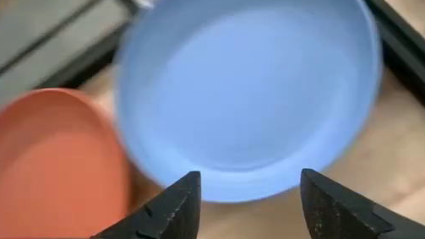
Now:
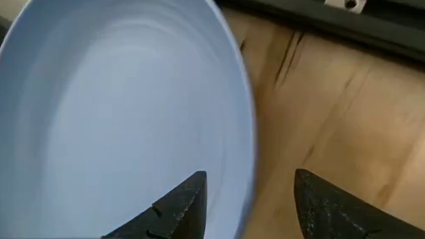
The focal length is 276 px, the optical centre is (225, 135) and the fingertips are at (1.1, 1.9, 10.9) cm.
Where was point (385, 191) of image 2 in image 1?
[396, 198]
